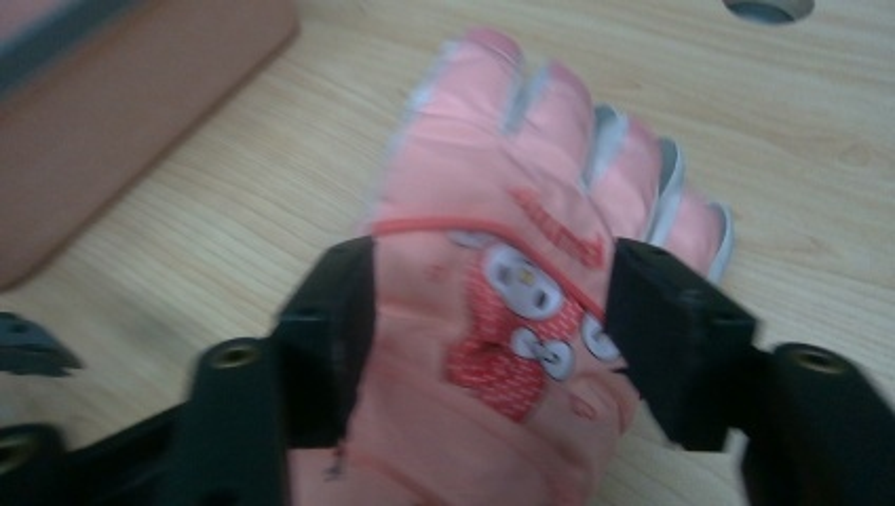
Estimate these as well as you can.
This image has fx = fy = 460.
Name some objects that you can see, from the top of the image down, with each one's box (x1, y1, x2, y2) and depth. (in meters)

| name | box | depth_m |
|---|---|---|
| pink box | [0, 0, 298, 289] | 0.215 |
| pink glove | [291, 30, 732, 506] | 0.142 |

